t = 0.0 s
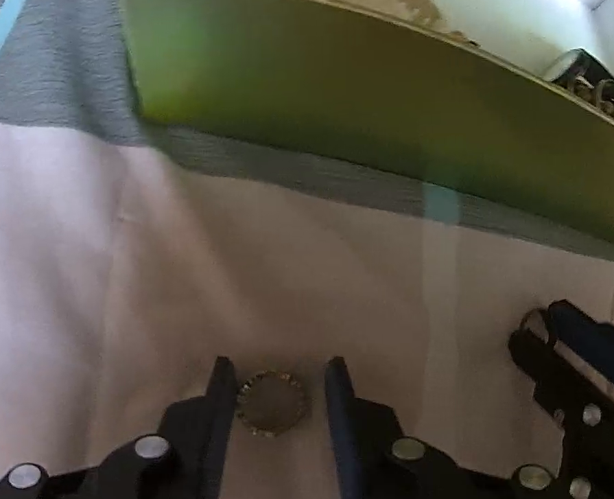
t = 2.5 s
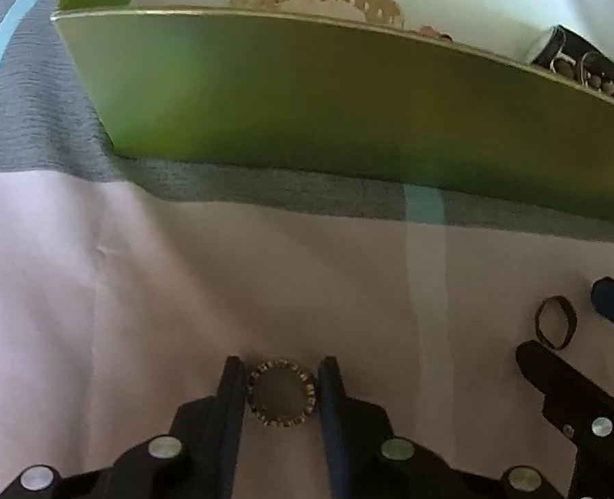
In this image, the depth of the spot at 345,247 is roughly 14.3 cm.
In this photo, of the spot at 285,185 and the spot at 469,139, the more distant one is the spot at 285,185.
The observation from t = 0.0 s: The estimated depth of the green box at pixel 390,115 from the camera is 11.7 cm.
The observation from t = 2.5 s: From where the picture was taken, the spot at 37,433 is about 10.8 cm away.
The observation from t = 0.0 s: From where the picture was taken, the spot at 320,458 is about 12.5 cm away.
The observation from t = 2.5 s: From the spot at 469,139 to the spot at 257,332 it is 8.9 cm.
